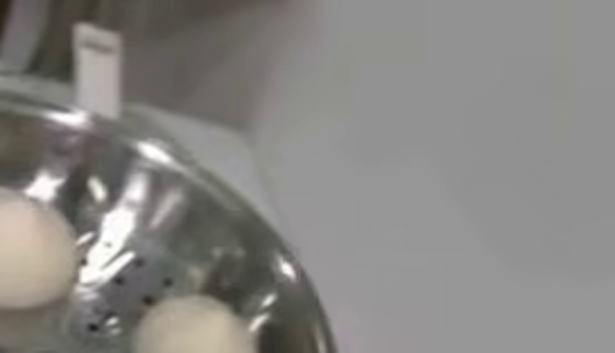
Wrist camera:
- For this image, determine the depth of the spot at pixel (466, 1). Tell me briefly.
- I'd estimate 27.6in.
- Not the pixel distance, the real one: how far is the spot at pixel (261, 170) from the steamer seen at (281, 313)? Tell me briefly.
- Roughly 20.3in.
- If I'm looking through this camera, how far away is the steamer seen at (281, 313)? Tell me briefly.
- Looks like 18.5in.
